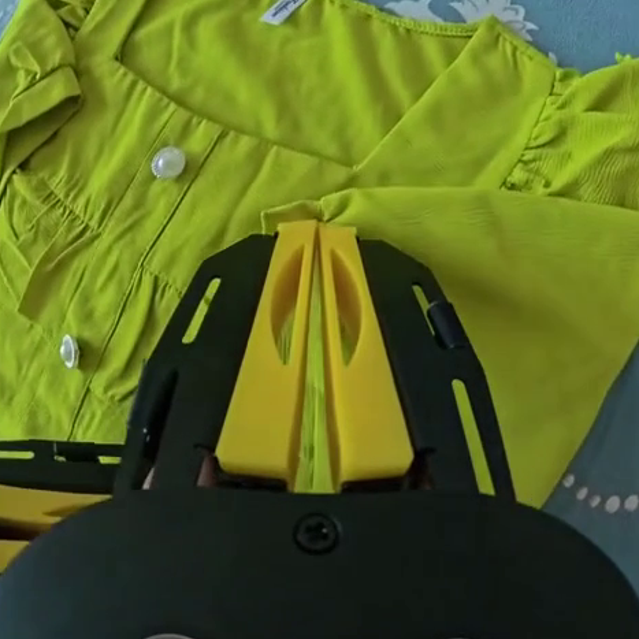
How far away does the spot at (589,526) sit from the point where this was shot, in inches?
approximately 7.3 in
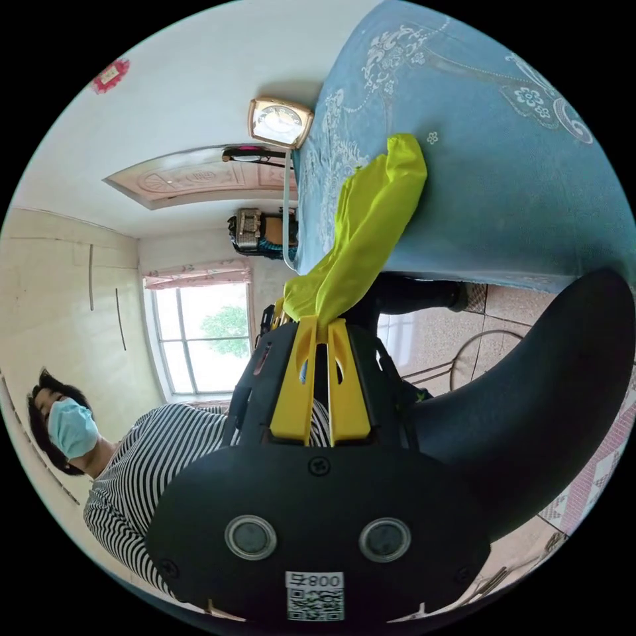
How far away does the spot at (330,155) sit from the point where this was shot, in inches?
approximately 22.5 in
